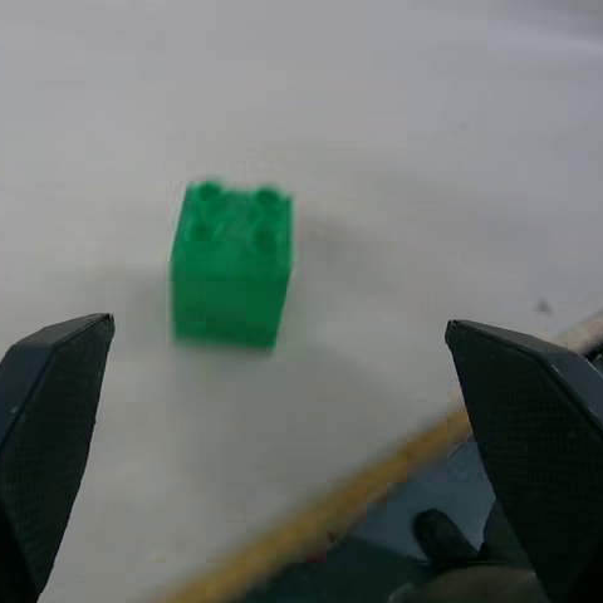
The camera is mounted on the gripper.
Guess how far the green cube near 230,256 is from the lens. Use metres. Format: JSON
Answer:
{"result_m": 0.126}
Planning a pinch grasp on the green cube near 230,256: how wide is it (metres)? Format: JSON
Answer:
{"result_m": 0.031}
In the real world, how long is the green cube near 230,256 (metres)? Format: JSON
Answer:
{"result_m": 0.043}
